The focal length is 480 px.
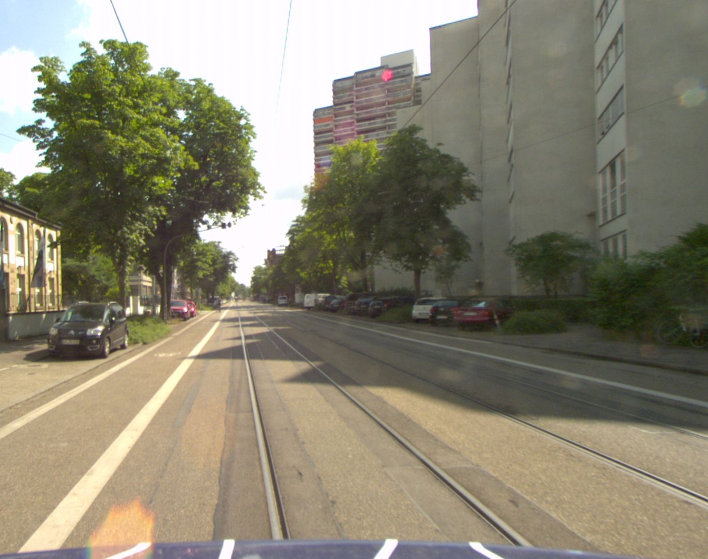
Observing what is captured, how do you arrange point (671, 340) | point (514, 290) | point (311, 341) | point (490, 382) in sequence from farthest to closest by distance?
1. point (514, 290)
2. point (311, 341)
3. point (671, 340)
4. point (490, 382)

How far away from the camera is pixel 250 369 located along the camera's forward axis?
10.9 metres

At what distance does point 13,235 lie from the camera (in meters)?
27.1

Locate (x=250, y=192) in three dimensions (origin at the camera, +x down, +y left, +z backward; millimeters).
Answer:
(-4811, 5852, -26052)

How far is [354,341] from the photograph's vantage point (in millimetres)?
17703

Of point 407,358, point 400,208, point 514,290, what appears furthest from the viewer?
point 514,290

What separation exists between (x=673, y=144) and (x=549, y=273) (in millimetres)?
7196

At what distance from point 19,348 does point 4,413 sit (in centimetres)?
934

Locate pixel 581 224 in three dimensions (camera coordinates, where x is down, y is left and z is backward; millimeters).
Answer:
(-3068, -12437, -32479)

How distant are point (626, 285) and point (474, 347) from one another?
438 cm

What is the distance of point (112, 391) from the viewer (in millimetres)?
8380

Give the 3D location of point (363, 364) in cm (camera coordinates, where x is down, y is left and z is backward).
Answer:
(206, -10, -1193)

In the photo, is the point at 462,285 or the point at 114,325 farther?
the point at 462,285

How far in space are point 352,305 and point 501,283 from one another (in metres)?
10.8

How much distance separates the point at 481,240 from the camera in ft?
152

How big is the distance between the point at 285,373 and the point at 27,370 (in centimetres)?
669

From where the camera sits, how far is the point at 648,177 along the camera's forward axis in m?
25.2

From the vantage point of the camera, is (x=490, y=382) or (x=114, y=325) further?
(x=114, y=325)

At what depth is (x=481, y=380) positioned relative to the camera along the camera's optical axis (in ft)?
32.5

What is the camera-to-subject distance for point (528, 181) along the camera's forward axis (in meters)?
33.1

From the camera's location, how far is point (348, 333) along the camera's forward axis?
2139cm

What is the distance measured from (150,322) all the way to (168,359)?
30.7ft

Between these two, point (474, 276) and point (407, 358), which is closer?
point (407, 358)
